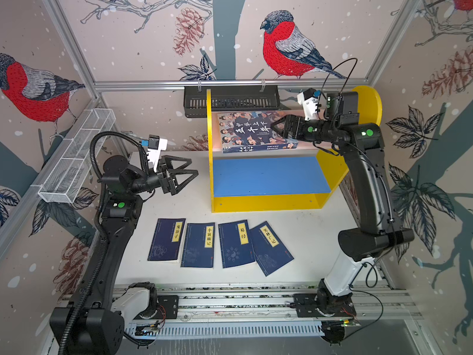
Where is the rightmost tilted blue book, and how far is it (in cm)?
(269, 250), 85.8 cm
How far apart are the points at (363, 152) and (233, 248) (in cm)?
58.9
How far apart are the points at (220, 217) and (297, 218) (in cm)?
34.8
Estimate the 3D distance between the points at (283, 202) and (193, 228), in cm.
43.1
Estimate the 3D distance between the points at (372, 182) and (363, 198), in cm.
4.0
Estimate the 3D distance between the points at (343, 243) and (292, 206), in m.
0.473
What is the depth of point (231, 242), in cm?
88.4
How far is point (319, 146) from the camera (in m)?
0.594
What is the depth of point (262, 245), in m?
0.874
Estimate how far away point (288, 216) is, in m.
0.971
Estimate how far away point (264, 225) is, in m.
0.926
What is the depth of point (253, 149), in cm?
65.7
